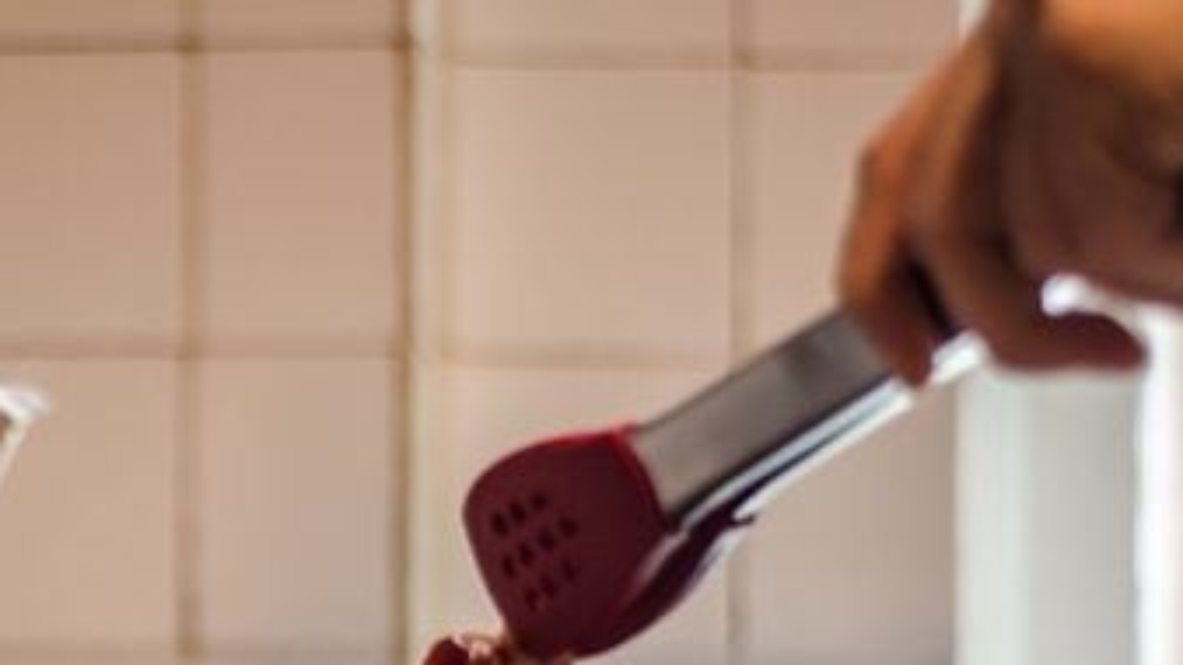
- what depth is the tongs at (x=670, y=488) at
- 117 centimetres
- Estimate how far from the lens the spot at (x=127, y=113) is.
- 162 centimetres
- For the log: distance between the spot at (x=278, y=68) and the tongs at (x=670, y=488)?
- 47 centimetres
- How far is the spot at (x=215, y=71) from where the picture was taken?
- 162 centimetres
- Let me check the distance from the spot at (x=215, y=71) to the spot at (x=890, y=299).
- 58 centimetres
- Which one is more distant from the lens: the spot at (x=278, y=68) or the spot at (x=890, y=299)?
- the spot at (x=278, y=68)
